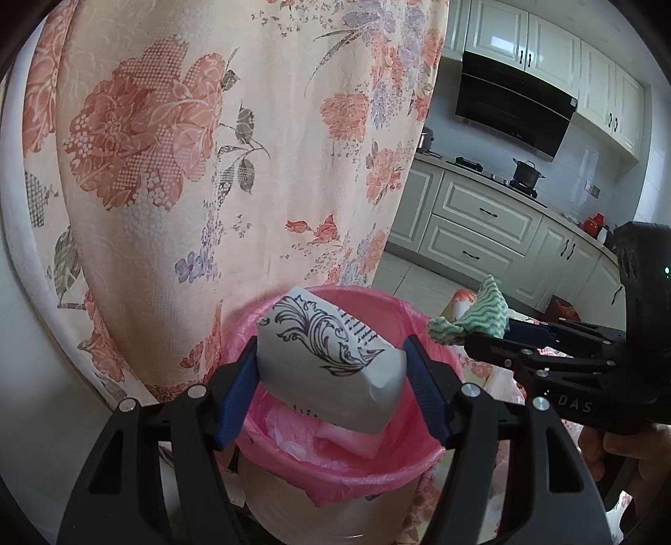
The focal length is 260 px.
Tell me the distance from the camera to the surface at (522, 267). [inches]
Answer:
Roughly 57 inches.
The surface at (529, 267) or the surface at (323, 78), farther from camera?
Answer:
The surface at (529, 267).
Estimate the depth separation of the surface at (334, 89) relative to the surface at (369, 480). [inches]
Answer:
Roughly 4 inches.
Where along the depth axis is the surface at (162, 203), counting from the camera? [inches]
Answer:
Roughly 4 inches.
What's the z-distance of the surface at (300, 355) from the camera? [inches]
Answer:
Roughly 4 inches.
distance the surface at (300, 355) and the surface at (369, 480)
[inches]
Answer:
Roughly 5 inches.
